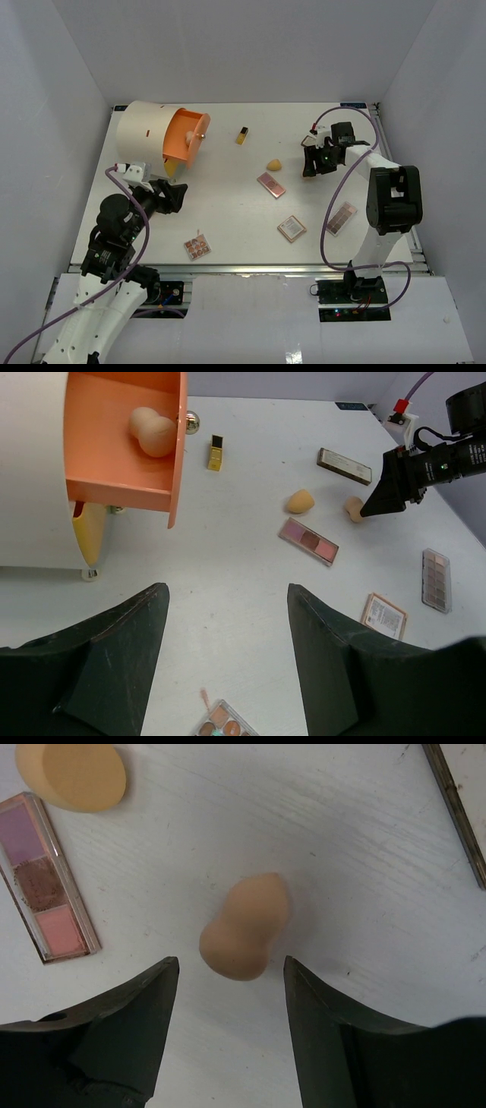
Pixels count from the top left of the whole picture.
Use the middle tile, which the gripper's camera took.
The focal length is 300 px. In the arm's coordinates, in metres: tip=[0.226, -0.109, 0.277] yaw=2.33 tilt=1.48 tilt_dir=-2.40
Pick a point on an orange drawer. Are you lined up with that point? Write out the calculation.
Orange drawer: at (122, 486)
Where the gripper would land if lowered vertically: (173, 686)
Offset right in the picture ≈ -0.077 m
Offset up in the picture ≈ 0.112 m
Picture right, in the arm's axes = (cos(yaw), sin(yaw)) = (cos(2.33), sin(2.33)) = (-0.688, 0.725)
Picture up, in the arm's axes = (-sin(yaw), cos(yaw)) = (-0.725, -0.688)
Move = offset right × picture right + offset up × picture up = -0.077 × (-0.688, 0.725) + 0.112 × (-0.725, -0.688) = (-0.028, -0.133) m
Goal = tip + move = (0.226, -0.109) + (-0.028, -0.133) = (0.198, -0.242) m
Length of the move = √((-0.028)² + (-0.133)²) = 0.136 m
Lined up (within 0.02 m)? 0.136 ≥ 0.02, so no
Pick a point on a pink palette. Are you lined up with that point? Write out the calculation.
Pink palette: at (309, 540)
Where the gripper would land if lowered vertically: (173, 686)
Offset right in the picture ≈ 0.203 m
Offset up in the picture ≈ 0.254 m
Picture right, in the arm's axes = (cos(yaw), sin(yaw)) = (cos(2.33), sin(2.33)) = (-0.688, 0.725)
Picture up, in the arm's axes = (-sin(yaw), cos(yaw)) = (-0.725, -0.688)
Move = offset right × picture right + offset up × picture up = 0.203 × (-0.688, 0.725) + 0.254 × (-0.725, -0.688) = (-0.324, -0.028) m
Goal = tip + move = (0.226, -0.109) + (-0.324, -0.028) = (-0.098, -0.137) m
Length of the move = √((-0.324)² + (-0.028)²) = 0.325 m
Lined up (within 0.02 m)? 0.325 ≥ 0.02, so no
